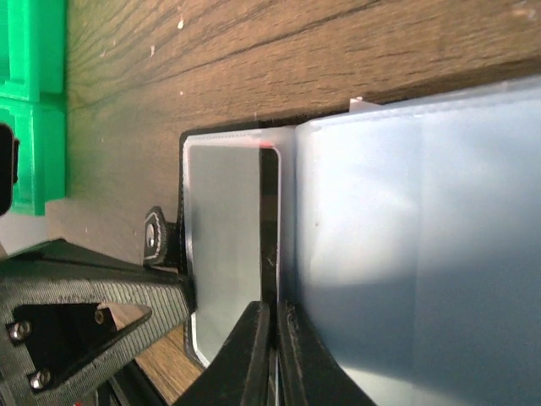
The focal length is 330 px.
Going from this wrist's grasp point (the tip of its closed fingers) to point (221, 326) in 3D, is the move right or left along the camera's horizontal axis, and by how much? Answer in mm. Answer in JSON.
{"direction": "left", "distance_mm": 19}

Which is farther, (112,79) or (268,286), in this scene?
(112,79)

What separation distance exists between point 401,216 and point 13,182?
172mm

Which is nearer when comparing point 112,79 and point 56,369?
point 56,369

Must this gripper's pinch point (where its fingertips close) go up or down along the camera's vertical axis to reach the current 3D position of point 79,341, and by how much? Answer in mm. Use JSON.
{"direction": "down", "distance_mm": 28}

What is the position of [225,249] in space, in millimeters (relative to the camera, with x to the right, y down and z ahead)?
(-15, 16, 115)

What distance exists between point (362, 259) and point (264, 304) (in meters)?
0.031

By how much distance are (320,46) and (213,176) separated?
2.16 inches

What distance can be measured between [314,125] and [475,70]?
3.6 centimetres

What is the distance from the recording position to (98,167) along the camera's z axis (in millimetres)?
269

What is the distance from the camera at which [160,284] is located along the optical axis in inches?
5.17

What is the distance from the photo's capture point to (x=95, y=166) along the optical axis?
0.276 m

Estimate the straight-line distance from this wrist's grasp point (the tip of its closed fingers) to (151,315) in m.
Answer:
0.062

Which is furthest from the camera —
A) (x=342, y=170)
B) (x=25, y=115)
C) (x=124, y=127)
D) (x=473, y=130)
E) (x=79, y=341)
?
(x=25, y=115)

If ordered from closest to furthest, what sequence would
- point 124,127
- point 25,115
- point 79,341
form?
point 79,341
point 124,127
point 25,115

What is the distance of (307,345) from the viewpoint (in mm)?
66

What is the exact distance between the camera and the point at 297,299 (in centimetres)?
9.2

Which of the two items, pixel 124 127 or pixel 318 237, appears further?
pixel 124 127

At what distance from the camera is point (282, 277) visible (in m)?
0.092

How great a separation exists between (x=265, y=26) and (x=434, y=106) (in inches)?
2.62

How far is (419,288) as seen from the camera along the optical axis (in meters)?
0.065

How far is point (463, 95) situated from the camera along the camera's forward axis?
6.0 centimetres

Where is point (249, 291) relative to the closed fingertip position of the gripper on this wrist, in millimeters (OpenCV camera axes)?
(-8, -6, 9)

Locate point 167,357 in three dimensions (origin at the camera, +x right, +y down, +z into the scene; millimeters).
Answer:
(-57, 86, 184)

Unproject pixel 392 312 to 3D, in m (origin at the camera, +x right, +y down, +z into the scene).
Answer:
(0.026, 0.023, 0.070)

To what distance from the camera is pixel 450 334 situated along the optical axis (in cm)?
6.1

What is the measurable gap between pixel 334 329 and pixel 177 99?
0.123 meters
